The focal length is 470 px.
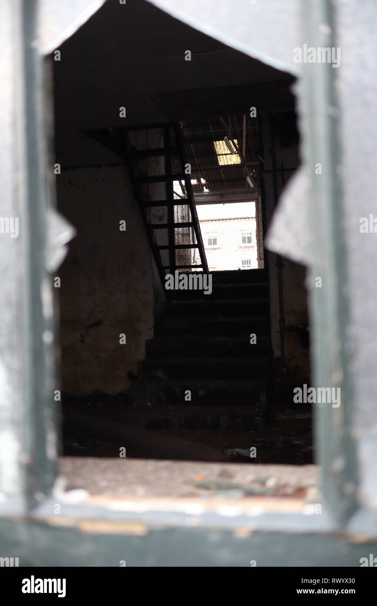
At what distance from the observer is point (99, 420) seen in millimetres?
4844

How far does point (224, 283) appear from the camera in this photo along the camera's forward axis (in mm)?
7074

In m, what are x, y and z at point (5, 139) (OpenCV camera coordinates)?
(-0.60, -0.54, 1.53)

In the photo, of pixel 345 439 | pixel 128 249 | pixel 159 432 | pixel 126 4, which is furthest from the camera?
pixel 128 249

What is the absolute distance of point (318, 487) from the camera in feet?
4.72

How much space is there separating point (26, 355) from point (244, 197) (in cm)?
1161

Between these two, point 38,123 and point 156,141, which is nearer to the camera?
point 38,123

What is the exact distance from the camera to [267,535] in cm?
131

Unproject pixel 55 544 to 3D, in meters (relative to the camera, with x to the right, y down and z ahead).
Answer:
(-0.41, 0.74, 1.43)

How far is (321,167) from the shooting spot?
4.33ft

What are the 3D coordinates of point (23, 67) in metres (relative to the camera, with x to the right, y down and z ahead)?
(-0.52, -0.75, 1.47)

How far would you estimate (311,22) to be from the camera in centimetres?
137

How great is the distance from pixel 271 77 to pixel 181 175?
2.25 m

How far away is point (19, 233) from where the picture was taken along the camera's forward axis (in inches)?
58.6

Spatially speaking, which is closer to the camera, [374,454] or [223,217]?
[374,454]

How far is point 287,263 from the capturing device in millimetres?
5656

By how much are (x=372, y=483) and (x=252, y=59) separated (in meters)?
3.22

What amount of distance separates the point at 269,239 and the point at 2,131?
3.09ft

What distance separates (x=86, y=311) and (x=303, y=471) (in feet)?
15.9

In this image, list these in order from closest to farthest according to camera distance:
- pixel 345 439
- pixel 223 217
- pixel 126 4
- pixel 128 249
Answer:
1. pixel 345 439
2. pixel 126 4
3. pixel 128 249
4. pixel 223 217

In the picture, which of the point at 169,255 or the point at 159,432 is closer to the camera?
the point at 159,432

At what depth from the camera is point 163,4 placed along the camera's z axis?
1486 millimetres
